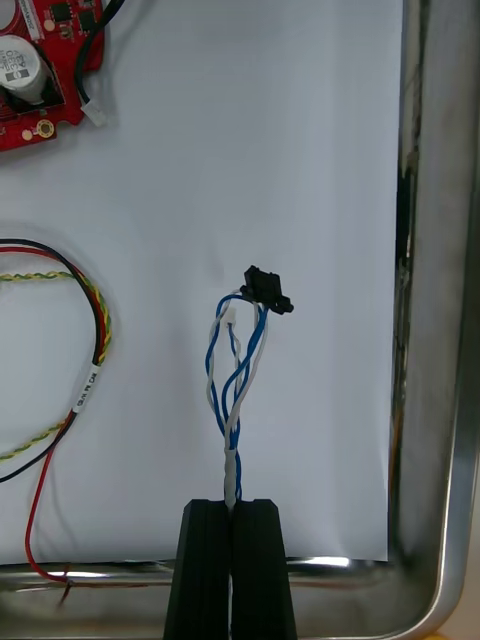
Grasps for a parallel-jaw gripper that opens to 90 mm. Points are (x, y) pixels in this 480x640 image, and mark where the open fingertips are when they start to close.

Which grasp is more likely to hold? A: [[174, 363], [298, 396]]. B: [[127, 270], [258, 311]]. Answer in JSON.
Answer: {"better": "A", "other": "misses"}

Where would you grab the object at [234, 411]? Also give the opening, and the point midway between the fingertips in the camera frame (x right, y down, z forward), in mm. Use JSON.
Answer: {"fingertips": [[207, 373], [265, 388]], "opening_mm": 25, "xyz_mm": [2, 25, 163]}

